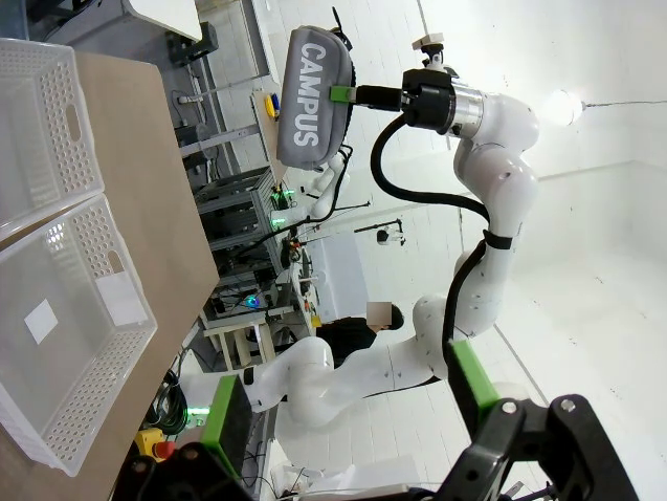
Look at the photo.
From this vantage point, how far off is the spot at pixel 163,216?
29.7 inches

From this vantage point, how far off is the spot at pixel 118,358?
17.3 inches

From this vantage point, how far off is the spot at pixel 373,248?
162.6 inches

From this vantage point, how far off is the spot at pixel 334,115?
20.5 inches

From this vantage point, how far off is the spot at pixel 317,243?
129.1 inches

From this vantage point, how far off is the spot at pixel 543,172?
153.6 inches

